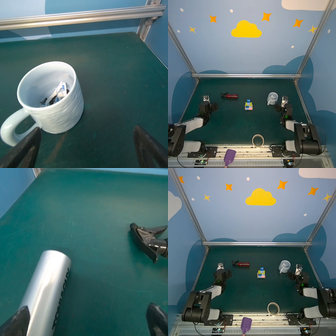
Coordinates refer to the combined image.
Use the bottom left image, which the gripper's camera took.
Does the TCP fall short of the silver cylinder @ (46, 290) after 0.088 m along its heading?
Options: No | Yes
No
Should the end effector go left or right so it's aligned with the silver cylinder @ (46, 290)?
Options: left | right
left
